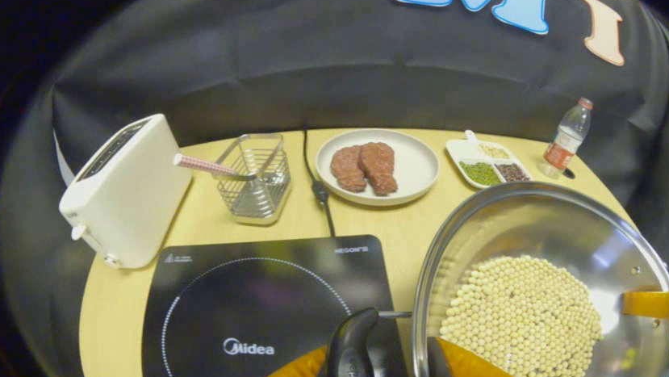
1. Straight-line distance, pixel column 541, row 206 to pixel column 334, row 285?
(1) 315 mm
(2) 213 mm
2
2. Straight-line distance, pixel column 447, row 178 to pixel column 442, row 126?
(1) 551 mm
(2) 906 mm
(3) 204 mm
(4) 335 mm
3
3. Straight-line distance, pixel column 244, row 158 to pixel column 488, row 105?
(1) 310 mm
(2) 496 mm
2
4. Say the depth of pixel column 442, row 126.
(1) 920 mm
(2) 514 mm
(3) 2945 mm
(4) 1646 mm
2
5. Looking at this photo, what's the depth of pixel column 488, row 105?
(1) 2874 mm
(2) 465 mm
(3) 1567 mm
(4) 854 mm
2
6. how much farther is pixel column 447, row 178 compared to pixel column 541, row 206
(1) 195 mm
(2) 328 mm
1
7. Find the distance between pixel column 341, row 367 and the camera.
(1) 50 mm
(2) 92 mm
2
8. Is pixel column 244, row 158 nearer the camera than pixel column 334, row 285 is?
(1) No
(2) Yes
1
